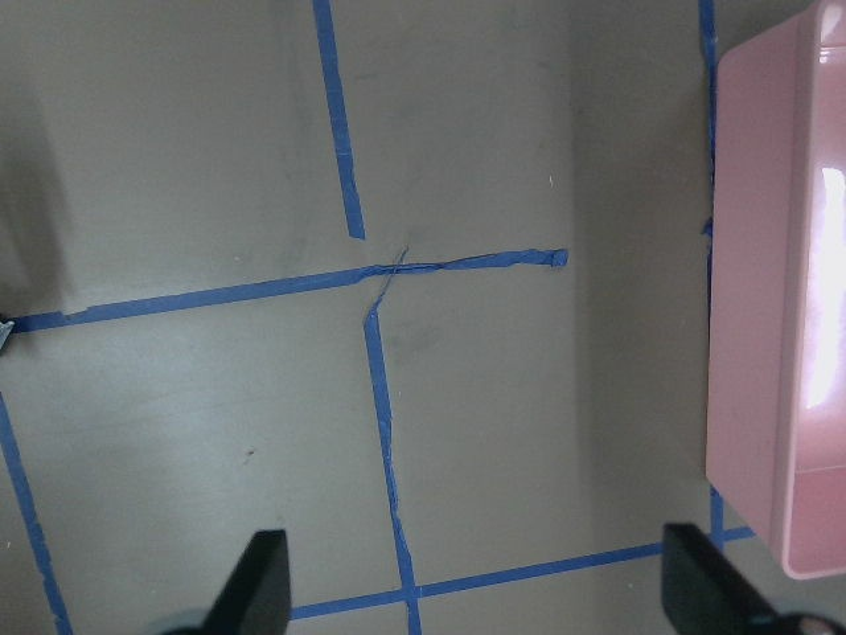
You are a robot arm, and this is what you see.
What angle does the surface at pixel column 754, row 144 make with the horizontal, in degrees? 87°.
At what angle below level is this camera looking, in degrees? 77°.
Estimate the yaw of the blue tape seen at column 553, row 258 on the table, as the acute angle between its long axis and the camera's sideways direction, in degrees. 6°.
